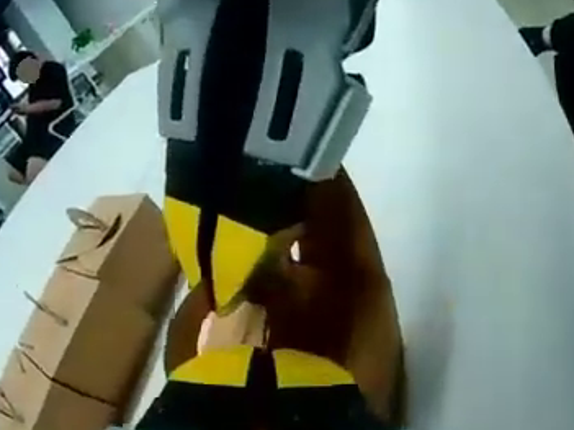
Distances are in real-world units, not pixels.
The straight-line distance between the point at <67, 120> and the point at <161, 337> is 225.0 cm.
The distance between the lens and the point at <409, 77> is 40.2 cm.
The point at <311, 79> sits 9.0 cm from the camera.
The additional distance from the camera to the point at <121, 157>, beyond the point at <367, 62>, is 13.8 cm.
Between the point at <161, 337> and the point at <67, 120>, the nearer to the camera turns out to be the point at <161, 337>.
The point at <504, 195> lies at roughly 25.0 cm from the camera.
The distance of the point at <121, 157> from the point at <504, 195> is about 62.1 cm.
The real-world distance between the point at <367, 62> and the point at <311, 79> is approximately 43.4 cm.
